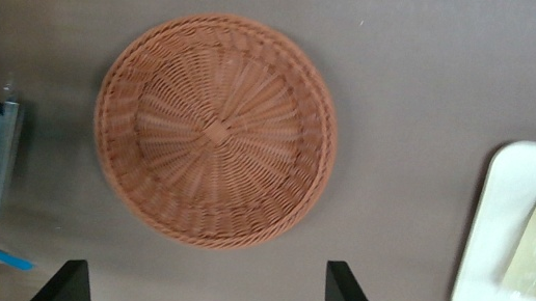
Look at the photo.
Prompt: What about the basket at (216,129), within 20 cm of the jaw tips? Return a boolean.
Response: False

